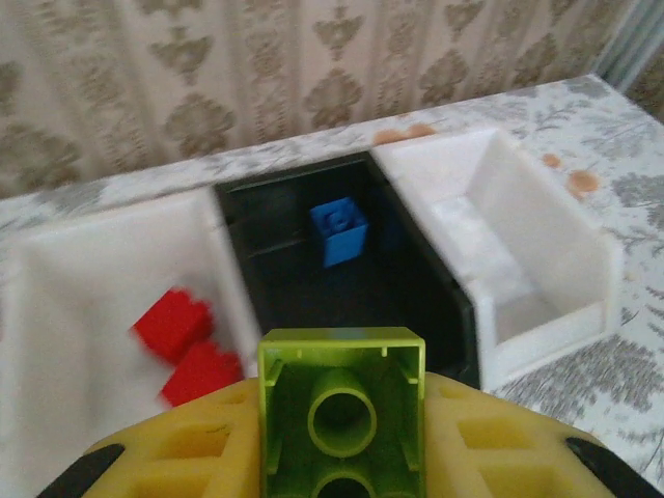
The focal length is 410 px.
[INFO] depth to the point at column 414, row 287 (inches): 11.0
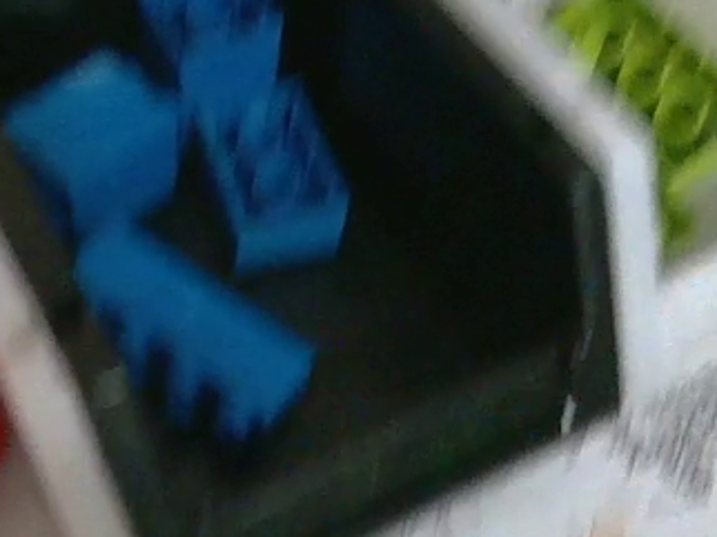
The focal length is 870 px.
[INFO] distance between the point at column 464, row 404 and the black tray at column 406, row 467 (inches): 0.7
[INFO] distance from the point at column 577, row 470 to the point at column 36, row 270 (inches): 6.1
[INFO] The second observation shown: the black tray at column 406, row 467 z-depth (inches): 7.6
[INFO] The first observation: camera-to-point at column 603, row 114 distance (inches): 19.5
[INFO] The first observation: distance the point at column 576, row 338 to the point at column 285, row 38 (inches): 13.2
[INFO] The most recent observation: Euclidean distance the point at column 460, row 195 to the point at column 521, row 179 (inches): 0.9
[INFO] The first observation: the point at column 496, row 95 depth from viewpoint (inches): 19.7
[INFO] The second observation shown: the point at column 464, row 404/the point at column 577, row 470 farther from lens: point at column 577, row 470
